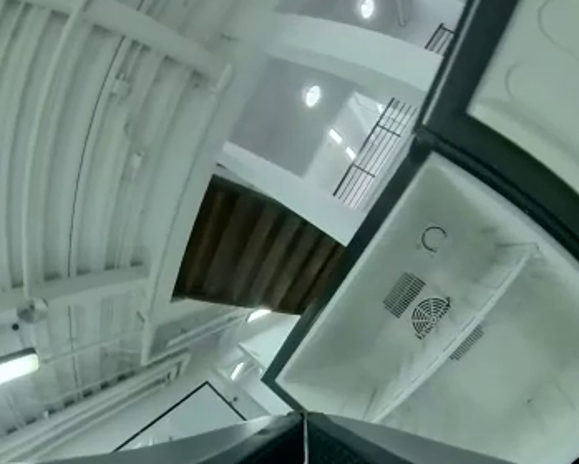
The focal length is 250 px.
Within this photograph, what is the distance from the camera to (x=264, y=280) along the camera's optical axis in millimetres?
2828

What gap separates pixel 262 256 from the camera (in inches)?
106.90

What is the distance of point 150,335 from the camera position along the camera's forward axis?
2154 millimetres

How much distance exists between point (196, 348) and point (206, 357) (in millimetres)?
344

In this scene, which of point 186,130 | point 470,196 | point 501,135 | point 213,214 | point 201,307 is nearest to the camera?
point 501,135

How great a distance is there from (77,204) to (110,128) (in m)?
0.533

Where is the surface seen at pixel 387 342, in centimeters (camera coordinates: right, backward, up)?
(20.1, -45.3, -22.0)

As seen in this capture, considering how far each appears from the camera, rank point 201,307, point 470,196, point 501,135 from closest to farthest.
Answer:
point 501,135 → point 470,196 → point 201,307

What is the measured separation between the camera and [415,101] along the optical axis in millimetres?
1178

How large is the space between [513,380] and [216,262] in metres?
2.475

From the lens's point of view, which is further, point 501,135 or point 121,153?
point 121,153

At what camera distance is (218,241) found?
2.418 m

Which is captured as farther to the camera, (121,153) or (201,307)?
(201,307)

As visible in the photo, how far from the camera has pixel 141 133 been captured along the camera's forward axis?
62.58 inches

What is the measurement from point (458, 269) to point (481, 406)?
0.964ft

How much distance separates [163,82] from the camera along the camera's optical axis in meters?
1.527

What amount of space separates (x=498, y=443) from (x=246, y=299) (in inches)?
107.97

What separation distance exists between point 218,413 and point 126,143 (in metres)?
1.910

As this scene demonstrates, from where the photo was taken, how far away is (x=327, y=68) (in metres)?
1.453

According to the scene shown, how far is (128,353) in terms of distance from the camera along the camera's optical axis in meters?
2.335

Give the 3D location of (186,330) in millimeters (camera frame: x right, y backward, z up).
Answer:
(-1283, -2794, -1162)

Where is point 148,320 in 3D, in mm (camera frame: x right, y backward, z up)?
(-1343, -2092, -779)
